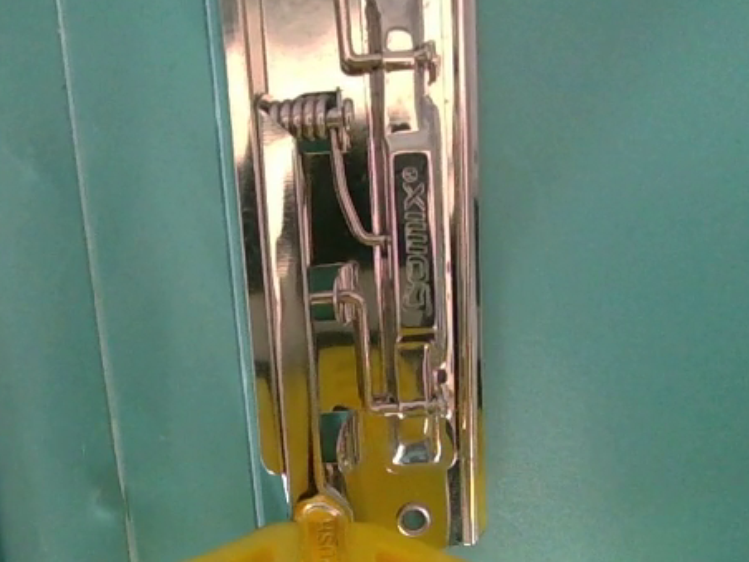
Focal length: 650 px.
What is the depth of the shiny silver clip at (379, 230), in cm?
8.6
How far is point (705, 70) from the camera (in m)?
0.093
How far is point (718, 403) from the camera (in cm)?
10.1
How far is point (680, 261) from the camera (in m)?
0.097
